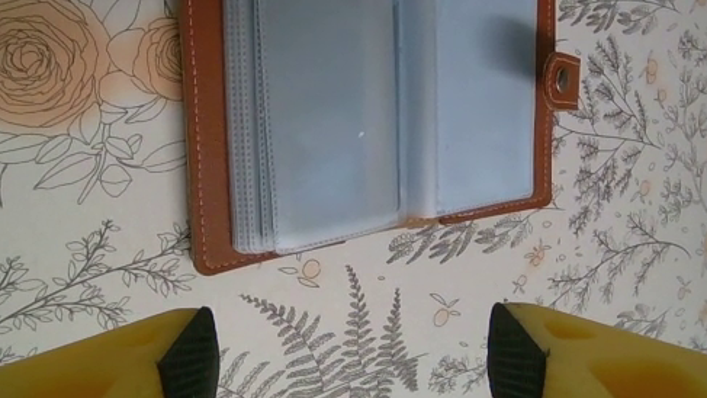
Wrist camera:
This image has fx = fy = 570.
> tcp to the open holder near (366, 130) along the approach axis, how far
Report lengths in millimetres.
About 109 millimetres.
